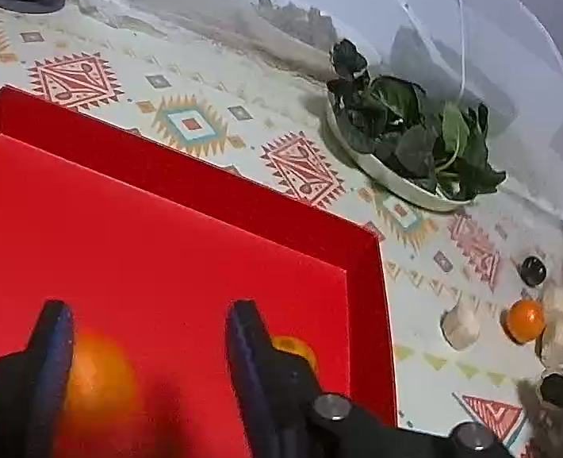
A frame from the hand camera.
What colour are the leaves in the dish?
Dark green
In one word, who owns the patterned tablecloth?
Unknown
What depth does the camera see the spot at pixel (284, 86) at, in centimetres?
~46.6 cm
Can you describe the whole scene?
A red tray sits on a light tablecloth with a geometric pattern, with black gripper fingers reaching over it and round orange items near them. Behind the tray is a white dish of leaves, and a few small round objects lie on the cloth to the right. Some see-through material stands at the back.
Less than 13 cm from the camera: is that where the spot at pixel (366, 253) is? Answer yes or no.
no
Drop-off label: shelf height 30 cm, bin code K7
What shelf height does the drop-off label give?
30 cm
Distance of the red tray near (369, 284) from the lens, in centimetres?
~26.9 cm
